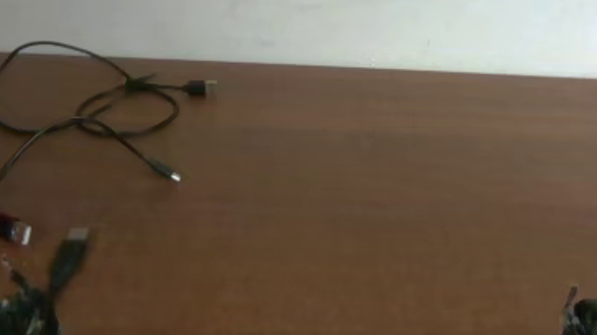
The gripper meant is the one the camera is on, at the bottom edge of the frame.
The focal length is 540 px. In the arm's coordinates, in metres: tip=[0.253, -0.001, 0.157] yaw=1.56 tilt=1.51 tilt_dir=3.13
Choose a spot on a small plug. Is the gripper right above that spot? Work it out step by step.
Small plug: at (13, 230)
Going straight down, the gripper lands: below the image
Offset right in the image ≈ -0.196 m
Offset up in the image ≈ 0.205 m
Image right, in the arm's axes = (cos(yaw), sin(yaw)) = (cos(1.56), sin(1.56)) = (0.011, 1.000)
Image up, in the arm's axes = (-sin(yaw), cos(yaw)) = (-1.000, 0.011)
Move = offset right * image right + offset up * image up = -0.196 * (0.011, 1.000) + 0.205 * (-1.000, 0.011) = (-0.207, -0.194) m
New position = tip + move = (0.253, -0.001) + (-0.207, -0.194) = (0.046, -0.195) m
Distance to move = sqrt((-0.207)^2 + (-0.194)^2) = 0.284 m
Lined up (within 0.02 m)? 0.284 >= 0.02, so no
